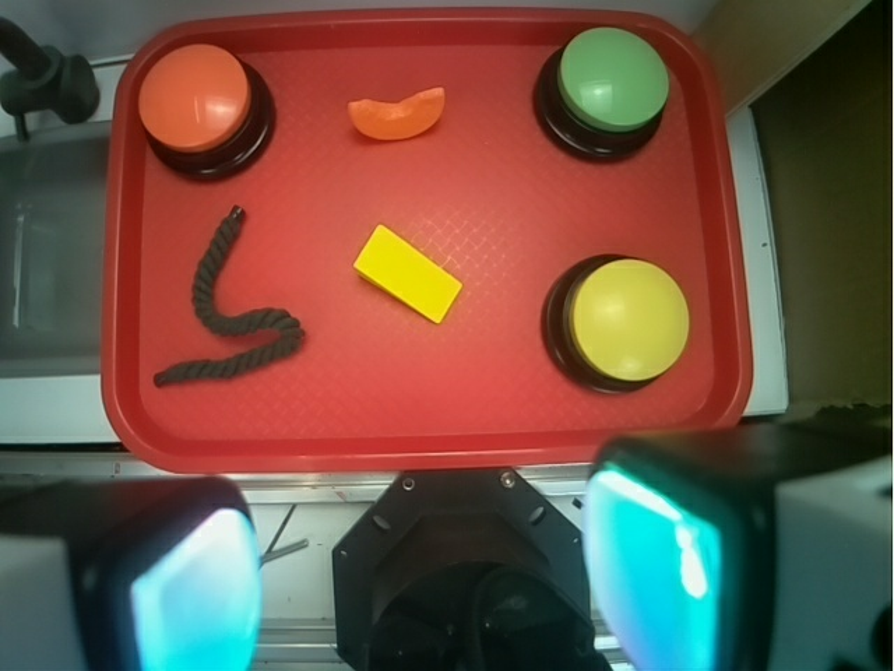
**What gripper opening do I need for the yellow wedge block at column 407, row 273?**
3.2 cm

**How far is the yellow wedge block at column 407, row 273 from where the picture was taken?**
28.0 cm

**From where this photo was taken, how far away is the yellow button at column 625, row 320?**
25.7 cm

**How much distance lies between the yellow button at column 625, row 320 and the red tray at column 419, row 406, point to point?**
13.1 cm

